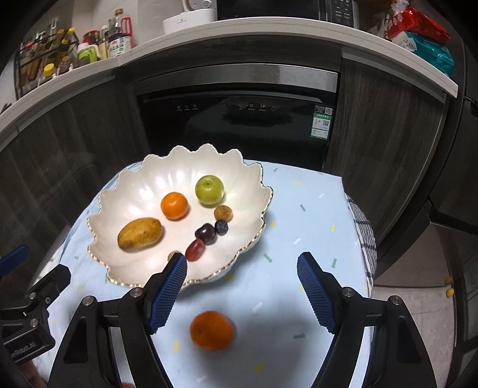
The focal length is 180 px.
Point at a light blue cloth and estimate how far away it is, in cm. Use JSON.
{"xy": [263, 297], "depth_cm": 20.3}
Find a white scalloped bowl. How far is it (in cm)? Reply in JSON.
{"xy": [140, 190], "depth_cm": 31.5}
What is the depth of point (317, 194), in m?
0.324
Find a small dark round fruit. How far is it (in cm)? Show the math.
Pixel: (206, 233)
Edges: (200, 227), (214, 241)
Size in the image = sqrt((214 - 200)**2 + (241 - 227)**2) = 20 px
Actual size ~ 2.8 cm
Distance = focal length * actual size / size in the image = 180 * 2.8 / 20 = 25.2 cm
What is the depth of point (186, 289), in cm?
21.4
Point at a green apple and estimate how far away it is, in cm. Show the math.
Pixel: (209, 187)
Edges: (209, 175), (209, 205)
Size in the image = 205 - 175 = 30 px
Actual size ~ 4.8 cm
Distance = focal length * actual size / size in the image = 180 * 4.8 / 30 = 28.8 cm
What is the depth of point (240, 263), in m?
0.239
